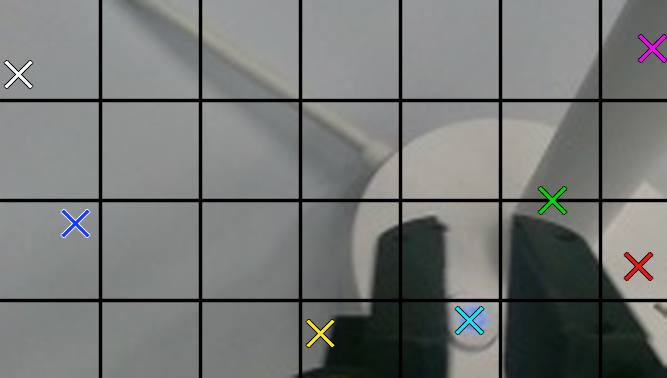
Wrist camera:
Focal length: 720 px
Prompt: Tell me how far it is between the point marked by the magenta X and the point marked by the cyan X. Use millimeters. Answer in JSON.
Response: {"value_mm": 88}

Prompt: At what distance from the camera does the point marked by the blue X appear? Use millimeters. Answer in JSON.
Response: {"value_mm": 227}

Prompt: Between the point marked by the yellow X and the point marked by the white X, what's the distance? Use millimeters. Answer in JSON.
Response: {"value_mm": 137}

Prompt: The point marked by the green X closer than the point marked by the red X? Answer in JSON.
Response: {"value": true}

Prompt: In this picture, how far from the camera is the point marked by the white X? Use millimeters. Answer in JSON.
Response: {"value_mm": 257}

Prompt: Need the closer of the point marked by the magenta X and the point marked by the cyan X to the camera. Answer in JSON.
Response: {"value": "point marked by the magenta X"}

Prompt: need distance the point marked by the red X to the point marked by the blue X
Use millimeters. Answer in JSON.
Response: {"value_mm": 167}

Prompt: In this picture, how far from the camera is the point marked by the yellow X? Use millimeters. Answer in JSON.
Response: {"value_mm": 211}

